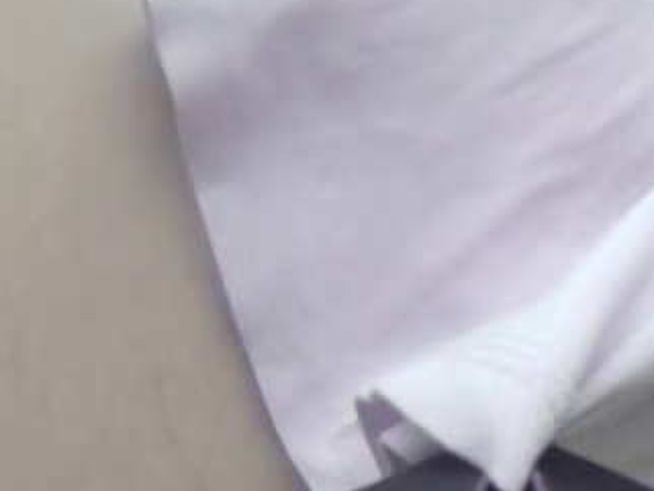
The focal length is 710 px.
Q1. What is the depth value of the point at [438, 134]? I need it in centimeters.
A1. roughly 18.0 cm

Q2. Depth of the point at [424, 342] from the viewer? I need it in centimeters.
A2. roughly 18.3 cm

Q3. Give me the direct distance from the point at [424, 342] to the point at [207, 189]. I need it in centimeters.
A3. roughly 6.9 cm

Q4. i need the depth for the point at [540, 191]
I need it in centimeters.
A4. roughly 18.2 cm

Q5. Give me the range from the camera to the point at [207, 189]. I need it in centimeters.
A5. roughly 17.5 cm

Q6. How much distance lies between the point at [283, 328] and the point at [264, 252], point to point? I need it in centimeters.
A6. roughly 1.9 cm

Q7. Distance of the point at [540, 191] relative to the point at [283, 459]? I need it in centimeters.
A7. roughly 9.9 cm

Q8. How far does the point at [264, 252] lie from the point of view of this shot? I need it in centimeters.
A8. roughly 17.7 cm

